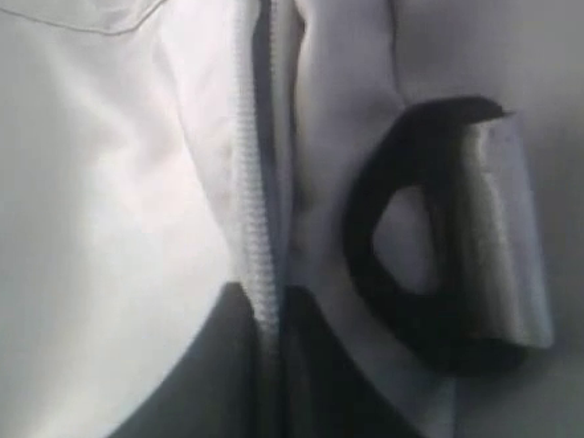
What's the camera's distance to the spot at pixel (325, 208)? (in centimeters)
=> 12.5
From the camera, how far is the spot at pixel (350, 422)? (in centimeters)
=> 7.8
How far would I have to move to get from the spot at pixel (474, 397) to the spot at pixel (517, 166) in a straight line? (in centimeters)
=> 4.5
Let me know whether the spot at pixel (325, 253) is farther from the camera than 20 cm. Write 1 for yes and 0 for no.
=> 0
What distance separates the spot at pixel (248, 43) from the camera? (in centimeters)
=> 12.2
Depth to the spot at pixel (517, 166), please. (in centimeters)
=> 11.2
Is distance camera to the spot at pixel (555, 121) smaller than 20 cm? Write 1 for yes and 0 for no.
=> 1
